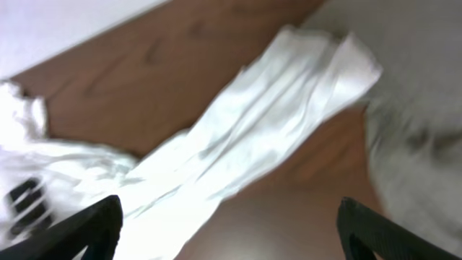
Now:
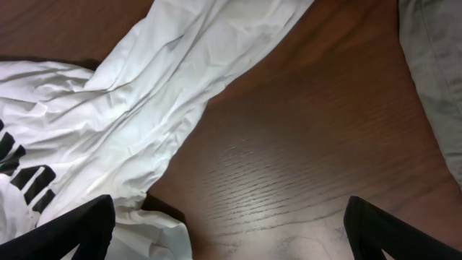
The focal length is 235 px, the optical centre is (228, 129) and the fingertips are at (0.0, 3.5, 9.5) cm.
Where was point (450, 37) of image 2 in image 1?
[401, 179]
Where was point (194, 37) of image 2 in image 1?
[220, 152]
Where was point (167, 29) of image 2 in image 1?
[201, 141]
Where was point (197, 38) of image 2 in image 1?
[222, 153]
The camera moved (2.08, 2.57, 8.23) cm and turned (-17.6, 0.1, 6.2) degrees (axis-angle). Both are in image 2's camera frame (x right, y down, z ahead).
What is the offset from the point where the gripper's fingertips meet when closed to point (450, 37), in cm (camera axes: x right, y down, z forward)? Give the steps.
Match in image 1: (401, 179)
Lens distortion: small
Without the rotation = (401, 179) rotated by (17.6, -0.1, -6.2) degrees = (400, 87)
Parallax in x = 400 - 450 = -50 px
Pixels from centre = 400 - 228 = 172 px
Depth = (focal length * move right - pixels from centre * move ahead) / parallax = (235 * 2.08 - 172 * 8.23) / (-50) = (488.8 - 1415.56) / (-50) = -926.76 / (-50) = 18.5 cm
Right of the camera = (x - centre x) * depth / focal length = (450 - 228) * 18.5 / 235 = 17.5 cm
Down from the camera = (y - centre y) * depth / focal length = (37 - 129) * 18.5 / 235 = -7.2 cm
From the fingertips = (right, down, depth) - fingertips = (17.5, -7.2, 18.5) - (0.0, 3.5, 9.5) = (17.5, -10.7, 9.0) cm
Would closing now pinch that exact spot? no
